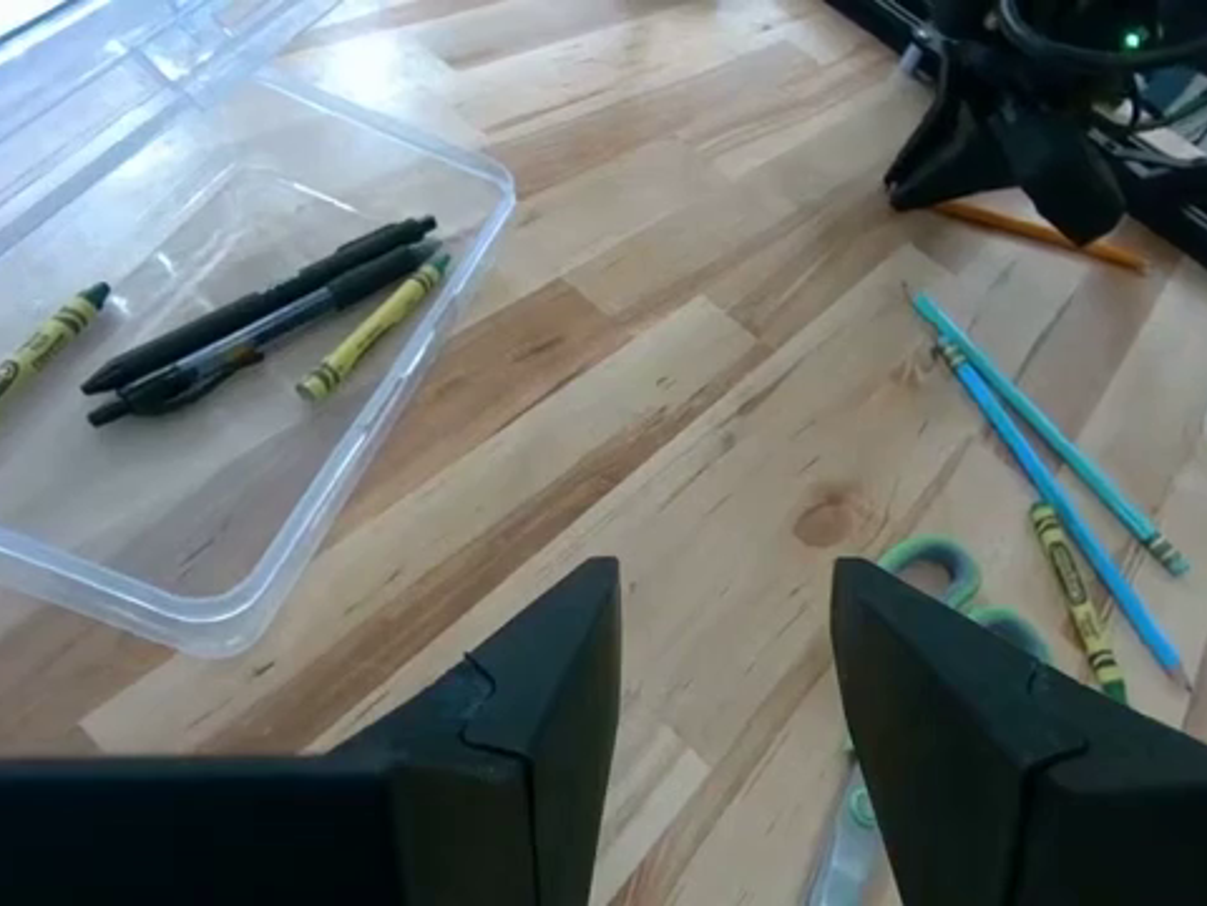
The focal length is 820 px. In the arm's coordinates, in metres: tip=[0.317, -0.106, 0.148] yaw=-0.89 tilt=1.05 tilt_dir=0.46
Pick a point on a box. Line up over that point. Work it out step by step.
Box: at (3, 544)
Going straight down, the gripper lands at: (507, 850)
Gap right in the picture ≈ -0.149 m
Gap up in the picture ≈ 0.068 m
Picture right, in the arm's axes = (cos(yaw), sin(yaw)) = (cos(-0.89), sin(-0.89)) = (0.629, -0.777)
Picture up, in the arm's axes = (-sin(yaw), cos(yaw)) = (0.777, 0.629)
Move = gap right × picture right + gap up × picture up = -0.149 × (0.629, -0.777) + 0.068 × (0.777, 0.629) = (-0.041, 0.159) m
Target = tip + move = (0.317, -0.106) + (-0.041, 0.159) = (0.276, 0.053) m
Distance to move = √((-0.041)² + 0.159²) = 0.164 m
Already lined up (within 0.02 m)? 0.164 ≥ 0.02, so no
